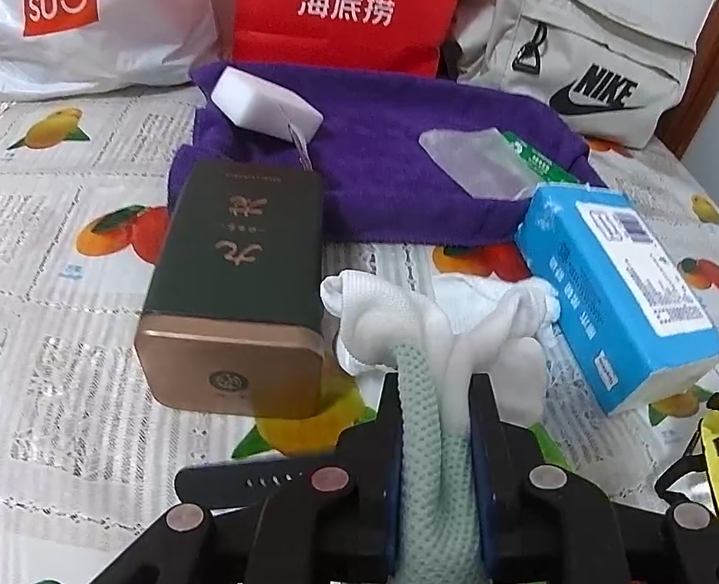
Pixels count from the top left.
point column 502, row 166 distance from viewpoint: 0.396 meters
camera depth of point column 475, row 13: 0.461 meters
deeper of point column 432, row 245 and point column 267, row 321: Point column 432, row 245
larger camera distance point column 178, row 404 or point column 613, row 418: Point column 613, row 418
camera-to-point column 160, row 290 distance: 0.187 meters
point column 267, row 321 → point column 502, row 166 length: 0.293 meters
